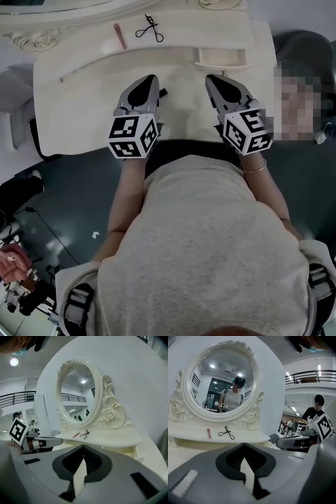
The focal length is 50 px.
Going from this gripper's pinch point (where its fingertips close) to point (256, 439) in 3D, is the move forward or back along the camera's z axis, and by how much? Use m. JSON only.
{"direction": "forward", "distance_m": 0.175}

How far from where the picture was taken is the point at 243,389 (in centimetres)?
32.6

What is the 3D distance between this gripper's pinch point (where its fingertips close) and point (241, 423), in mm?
234

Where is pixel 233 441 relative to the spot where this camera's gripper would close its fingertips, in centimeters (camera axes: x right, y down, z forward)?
(-7.6, 4.9, 9.4)

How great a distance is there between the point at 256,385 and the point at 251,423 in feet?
0.937

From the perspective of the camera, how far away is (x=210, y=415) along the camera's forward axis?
0.208 meters

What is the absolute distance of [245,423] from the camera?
350mm

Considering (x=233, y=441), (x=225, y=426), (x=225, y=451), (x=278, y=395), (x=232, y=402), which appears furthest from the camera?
(x=278, y=395)

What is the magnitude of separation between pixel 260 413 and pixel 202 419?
43.6 centimetres

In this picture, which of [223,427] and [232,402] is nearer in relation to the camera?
[223,427]

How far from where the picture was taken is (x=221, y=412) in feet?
0.839

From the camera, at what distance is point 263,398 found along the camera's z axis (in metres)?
0.436

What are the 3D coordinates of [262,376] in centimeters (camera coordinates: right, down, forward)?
(10.0, -36.8, 34.6)

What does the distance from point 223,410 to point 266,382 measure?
1.538 ft

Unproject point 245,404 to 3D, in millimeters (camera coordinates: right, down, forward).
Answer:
(-38, -103, 308)

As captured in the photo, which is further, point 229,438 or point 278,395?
point 278,395

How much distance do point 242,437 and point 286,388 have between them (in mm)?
3632

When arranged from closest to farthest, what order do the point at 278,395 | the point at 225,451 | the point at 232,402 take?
the point at 225,451 < the point at 232,402 < the point at 278,395

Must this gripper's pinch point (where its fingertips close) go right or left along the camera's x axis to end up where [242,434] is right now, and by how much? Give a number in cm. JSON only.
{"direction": "left", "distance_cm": 5.0}

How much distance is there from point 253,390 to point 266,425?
38.6 cm

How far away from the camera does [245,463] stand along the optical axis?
19.3cm

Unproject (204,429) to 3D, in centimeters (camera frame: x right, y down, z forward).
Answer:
(-25.4, 5.3, 19.3)

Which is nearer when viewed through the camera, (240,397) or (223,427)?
(223,427)

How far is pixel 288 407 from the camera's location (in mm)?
3583

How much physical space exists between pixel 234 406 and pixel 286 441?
0.312 metres

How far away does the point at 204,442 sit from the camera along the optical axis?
198mm

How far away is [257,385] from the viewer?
0.324 m
